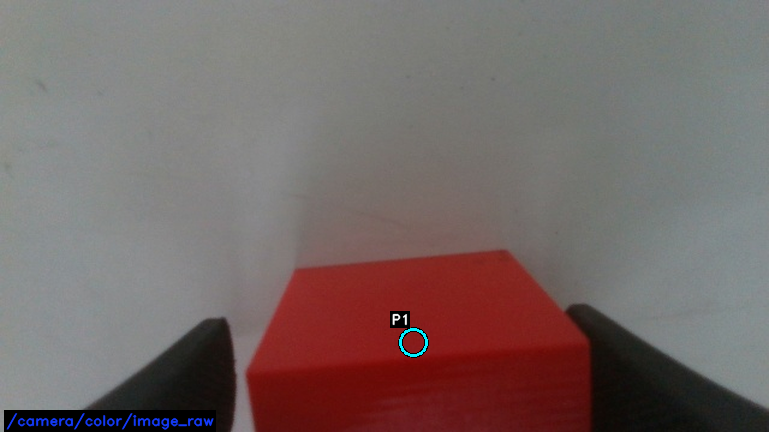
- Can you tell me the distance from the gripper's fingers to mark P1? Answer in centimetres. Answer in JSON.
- {"answer_cm": 3.1}
